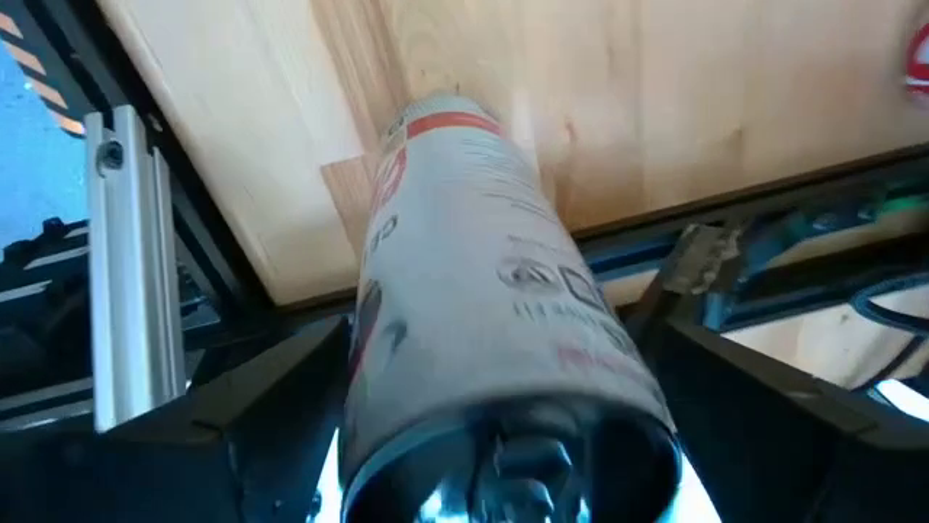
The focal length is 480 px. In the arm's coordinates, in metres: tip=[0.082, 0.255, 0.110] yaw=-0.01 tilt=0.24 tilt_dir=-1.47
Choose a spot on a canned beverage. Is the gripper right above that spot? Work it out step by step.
Canned beverage: pixel (508, 426)
Where the gripper would land: (481, 152)
Error right in the image ≈ -0.005 m, ignoring height (the point only appears right of the landing spot because of the viewpoint)
Error up in the image ≈ 0.022 m, ignoring height (the point only appears below the landing spot because of the viewpoint)
Image right, in the arm's axes = (cos(yaw), sin(yaw)) = (cos(-0.01), sin(-0.01)) = (1.000, -0.010)
Image up, in the arm's axes = (-sin(yaw), cos(yaw)) = (0.010, 1.000)
Move = error right · image right + error up · image up = -0.005 · (1.000, -0.010) + 0.022 · (0.010, 1.000) = (-0.005, 0.022) m
Target = tip + move = (0.082, 0.255) + (-0.005, 0.022) = (0.077, 0.277) m
Distance to move = √((-0.005)² + 0.022²) = 0.023 m
Lined up (within 0.02 m)? 0.023 ≥ 0.02, so no
